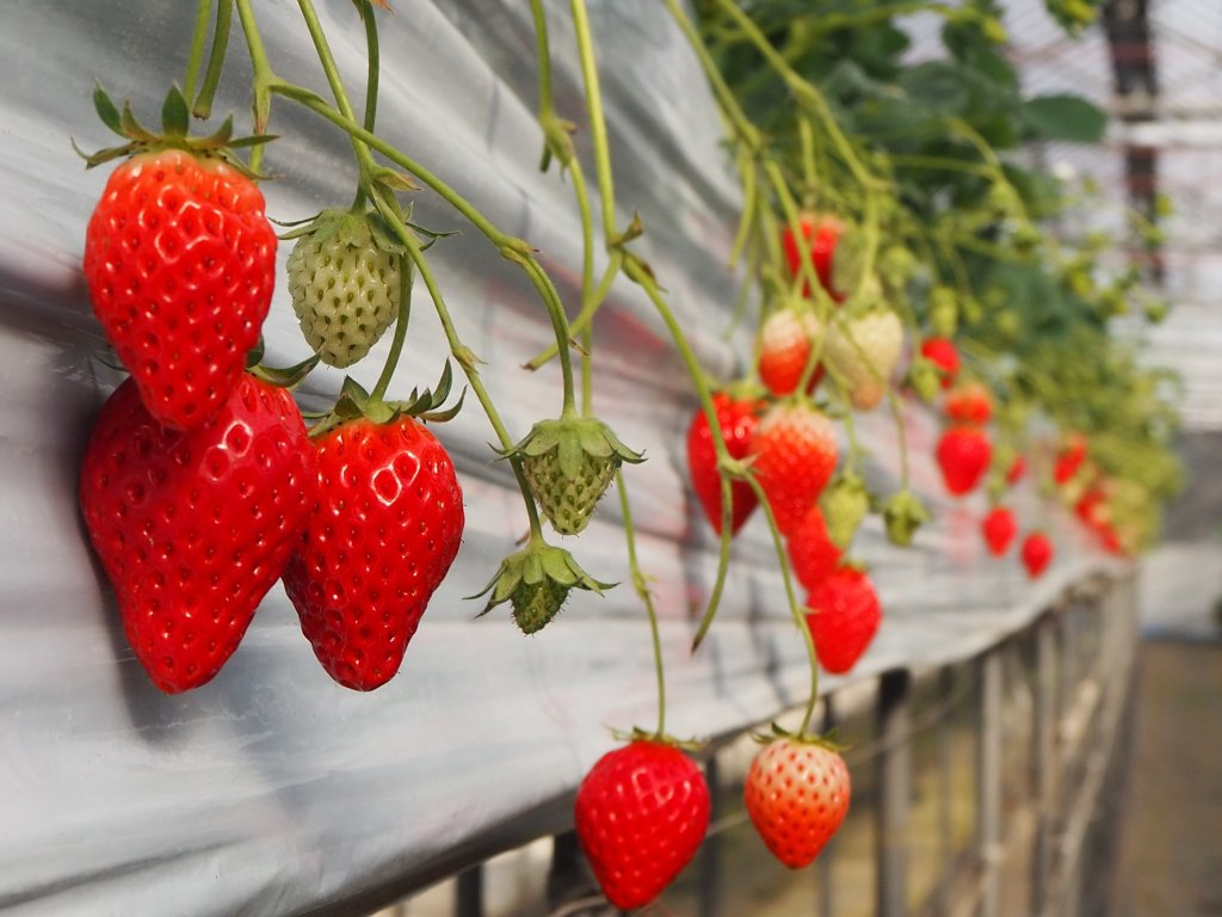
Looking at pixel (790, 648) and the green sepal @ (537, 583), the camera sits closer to the green sepal @ (537, 583).
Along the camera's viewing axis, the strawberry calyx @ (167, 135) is 37.1 cm out.
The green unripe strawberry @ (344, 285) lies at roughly 38.3 cm from the camera.
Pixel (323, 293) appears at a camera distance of 38.2 cm.
